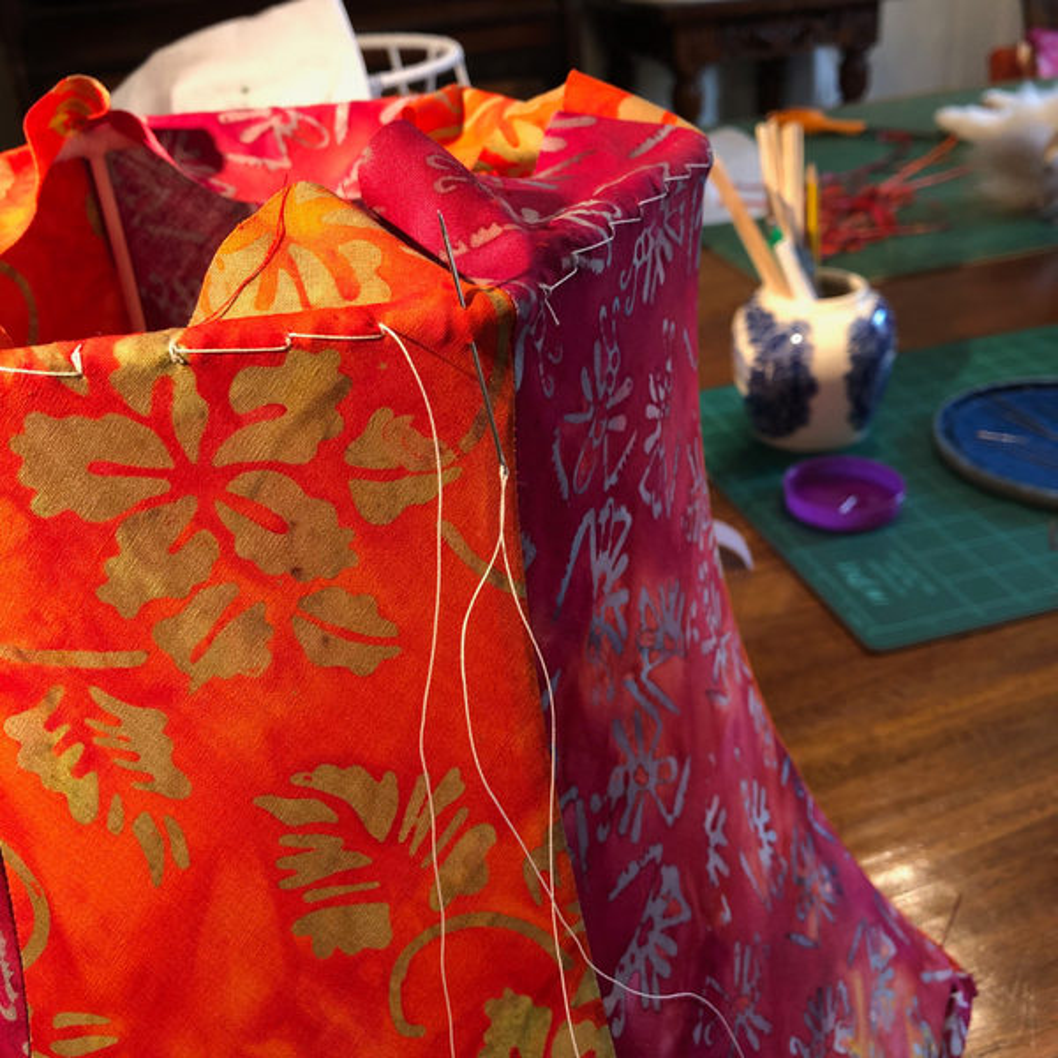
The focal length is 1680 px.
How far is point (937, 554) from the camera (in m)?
0.697
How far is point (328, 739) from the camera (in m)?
0.415
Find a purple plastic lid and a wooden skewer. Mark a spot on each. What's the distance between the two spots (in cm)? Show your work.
Purple plastic lid: pixel (843, 492), depth ≈ 73.9 cm
Wooden skewer: pixel (748, 231), depth ≈ 74.0 cm
Difference across the image ≈ 12.2 cm
Depth difference = 74.0 - 73.9 = 0.1 cm
Distance = sqrt(difference across the image^2 + depth difference^2) = sqrt(12.2^2 + 0.1^2) = 12.2 cm
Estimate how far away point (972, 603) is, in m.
0.668
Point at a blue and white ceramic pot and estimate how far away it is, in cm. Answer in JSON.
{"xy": [813, 362], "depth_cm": 74.4}
